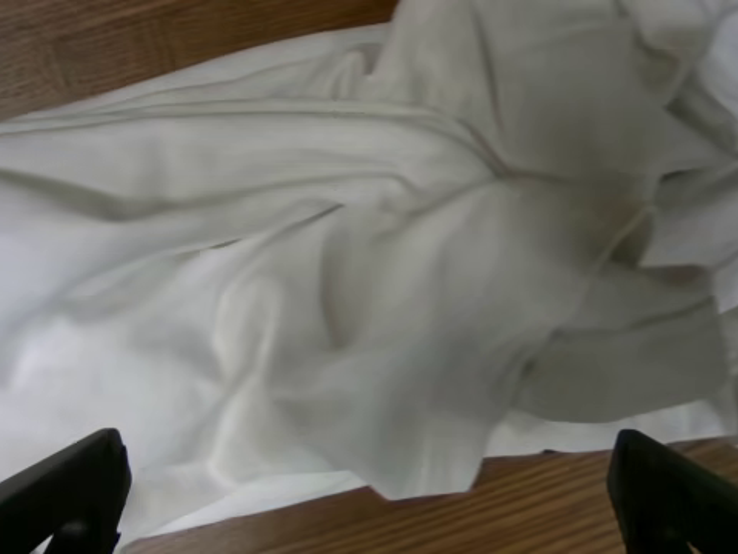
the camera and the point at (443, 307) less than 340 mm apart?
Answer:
yes
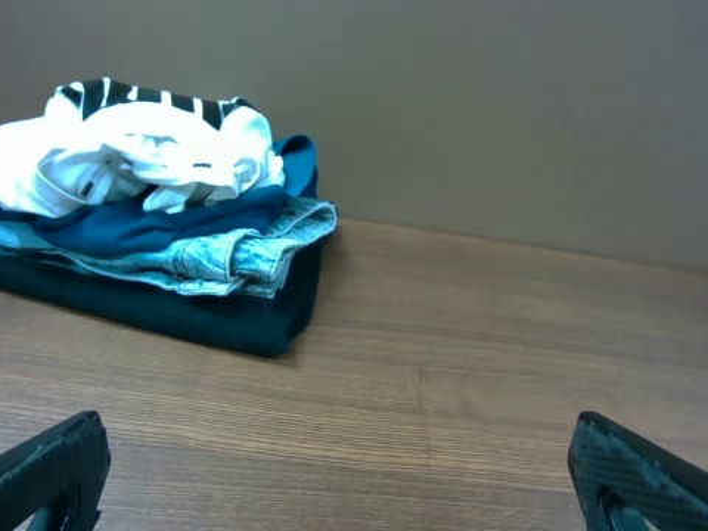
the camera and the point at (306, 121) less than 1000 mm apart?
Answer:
yes
